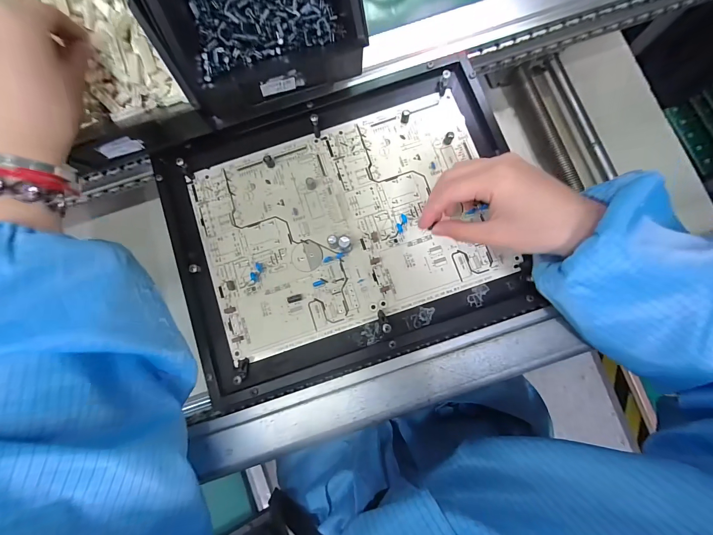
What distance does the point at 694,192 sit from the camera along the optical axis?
0.41 metres

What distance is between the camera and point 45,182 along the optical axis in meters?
0.19

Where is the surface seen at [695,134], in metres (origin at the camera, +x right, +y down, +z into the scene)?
(0.627, -0.247, 0.567)

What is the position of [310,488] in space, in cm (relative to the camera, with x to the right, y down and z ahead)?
(-6.2, 29.8, 41.3)

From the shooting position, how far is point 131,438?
20.7cm

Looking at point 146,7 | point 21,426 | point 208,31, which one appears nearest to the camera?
point 21,426

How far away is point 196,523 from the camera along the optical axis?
21.4 centimetres

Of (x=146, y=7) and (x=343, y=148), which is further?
(x=343, y=148)

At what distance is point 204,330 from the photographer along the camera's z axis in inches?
11.14

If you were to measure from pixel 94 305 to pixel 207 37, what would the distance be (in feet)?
0.87

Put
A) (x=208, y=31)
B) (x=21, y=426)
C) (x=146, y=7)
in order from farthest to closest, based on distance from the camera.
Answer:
(x=208, y=31) > (x=146, y=7) > (x=21, y=426)

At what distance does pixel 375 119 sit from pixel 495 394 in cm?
38.0

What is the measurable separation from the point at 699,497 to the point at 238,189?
1.301 feet

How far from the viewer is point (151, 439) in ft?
0.71

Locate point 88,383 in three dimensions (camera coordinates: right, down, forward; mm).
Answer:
(-169, 73, 193)

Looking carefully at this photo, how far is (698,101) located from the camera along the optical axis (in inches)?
21.34

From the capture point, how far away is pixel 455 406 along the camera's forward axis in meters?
0.41

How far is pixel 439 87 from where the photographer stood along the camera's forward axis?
1.035ft

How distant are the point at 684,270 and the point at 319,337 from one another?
0.856 ft

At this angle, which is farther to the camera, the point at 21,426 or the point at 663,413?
the point at 663,413

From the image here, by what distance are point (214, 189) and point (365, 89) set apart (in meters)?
0.19

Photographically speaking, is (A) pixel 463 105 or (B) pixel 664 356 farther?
(A) pixel 463 105

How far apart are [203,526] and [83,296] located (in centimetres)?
17.9
